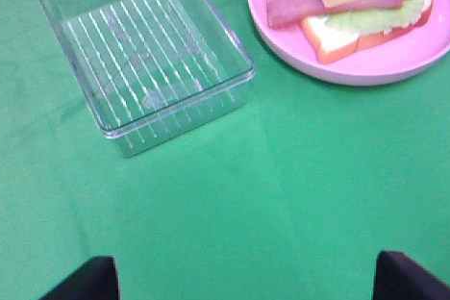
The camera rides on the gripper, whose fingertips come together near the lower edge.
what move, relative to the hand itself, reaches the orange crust right 0.119 meters, up 0.021 meters, forward 0.349 meters
